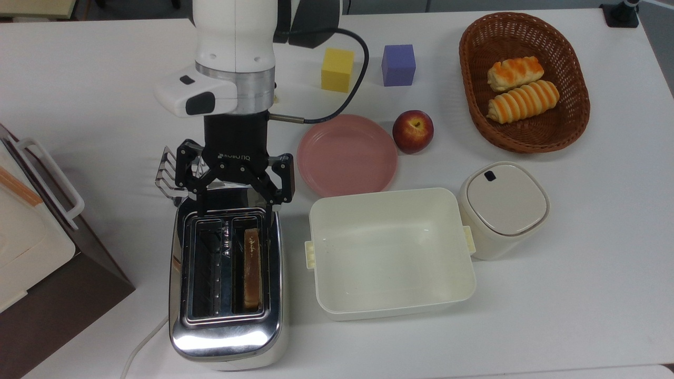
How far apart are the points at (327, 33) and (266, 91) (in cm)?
12.3
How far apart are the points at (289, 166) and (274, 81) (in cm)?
10.9
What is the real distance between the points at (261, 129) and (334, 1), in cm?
17.7
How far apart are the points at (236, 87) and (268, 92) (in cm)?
4.2
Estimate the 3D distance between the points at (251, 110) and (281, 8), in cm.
12.7
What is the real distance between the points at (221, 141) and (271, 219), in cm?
13.4
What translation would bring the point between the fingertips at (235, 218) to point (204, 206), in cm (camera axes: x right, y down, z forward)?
-4.2, -1.6, -0.2
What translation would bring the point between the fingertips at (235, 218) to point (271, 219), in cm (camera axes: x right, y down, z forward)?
5.1, 0.1, -1.3
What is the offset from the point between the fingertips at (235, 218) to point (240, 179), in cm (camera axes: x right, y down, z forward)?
1.5, -5.3, -4.3
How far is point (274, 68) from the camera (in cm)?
52.7
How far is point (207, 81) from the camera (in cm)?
49.0
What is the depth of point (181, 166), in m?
0.591
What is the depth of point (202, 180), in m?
0.592
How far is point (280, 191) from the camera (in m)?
0.610
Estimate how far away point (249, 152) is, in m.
0.553
